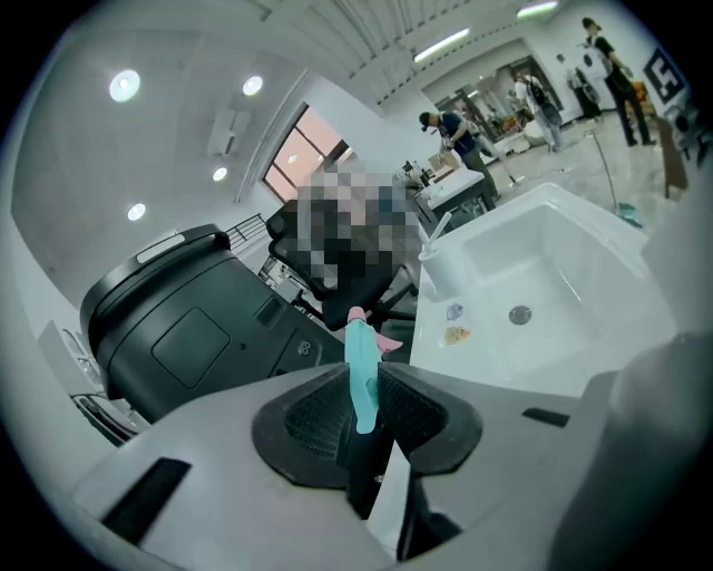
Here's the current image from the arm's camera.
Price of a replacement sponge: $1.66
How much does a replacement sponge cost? A replacement sponge costs $1.66.
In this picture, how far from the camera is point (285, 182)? approximately 501.0 centimeters
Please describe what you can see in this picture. A fisheye view of a bright indoor room shows a gripper with a teal and pink item in front, a white sink on the right, a big dark plastic object on the left, a pixelated patch in the middle, and several people in the background.
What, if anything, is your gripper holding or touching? My gripper appears to be holding a light teal object with a pink end.
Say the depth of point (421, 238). approximately 32.0 centimeters
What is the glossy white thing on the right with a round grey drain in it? It is a sink basin.
